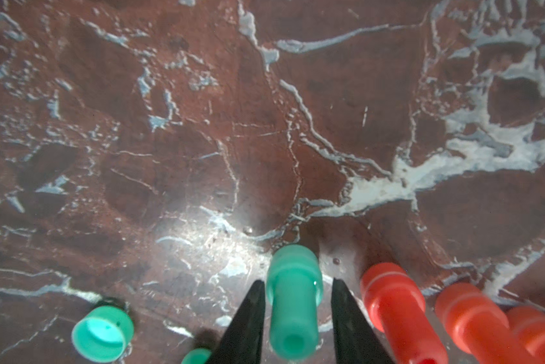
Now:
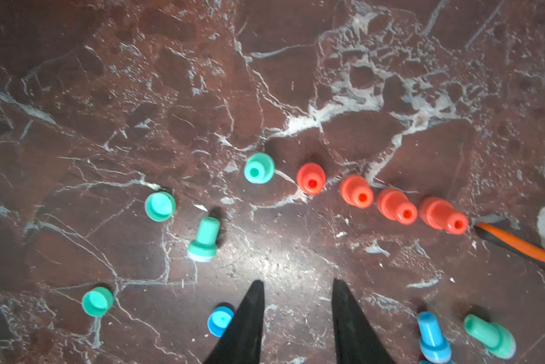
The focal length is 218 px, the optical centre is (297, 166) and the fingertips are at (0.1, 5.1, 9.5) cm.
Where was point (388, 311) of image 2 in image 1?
out of view
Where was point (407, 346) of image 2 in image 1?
out of view
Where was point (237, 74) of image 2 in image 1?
[246, 88]
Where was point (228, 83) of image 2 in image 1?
[227, 107]
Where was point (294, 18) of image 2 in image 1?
out of view
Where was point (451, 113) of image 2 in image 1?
out of view
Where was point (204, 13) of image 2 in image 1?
out of view
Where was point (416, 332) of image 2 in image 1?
out of view
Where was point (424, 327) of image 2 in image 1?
out of view
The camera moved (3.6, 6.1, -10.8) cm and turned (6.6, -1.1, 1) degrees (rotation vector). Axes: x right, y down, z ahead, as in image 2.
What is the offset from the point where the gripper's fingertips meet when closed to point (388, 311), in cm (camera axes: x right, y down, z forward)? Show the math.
Match in image 1: out of view, so can't triangulate
Depth ≈ 22.9 cm
Right of the camera ≈ 9.6 cm
Down from the camera ≈ 14.2 cm
Offset = (right, down, depth) - fingertips = (9.6, 14.2, 22.9) - (0.1, 5.1, 9.5) = (9.5, 9.1, 13.4) cm
Between the fingers? no
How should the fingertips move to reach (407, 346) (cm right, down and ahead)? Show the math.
Match in image 1: out of view, so can't triangulate
Depth ≈ 23.3 cm
Right of the camera ≈ 11.8 cm
Down from the camera ≈ 18.0 cm
Offset = (right, down, depth) - fingertips = (11.8, 18.0, 23.3) - (0.1, 5.1, 9.5) = (11.7, 12.9, 13.8) cm
Between the fingers? no
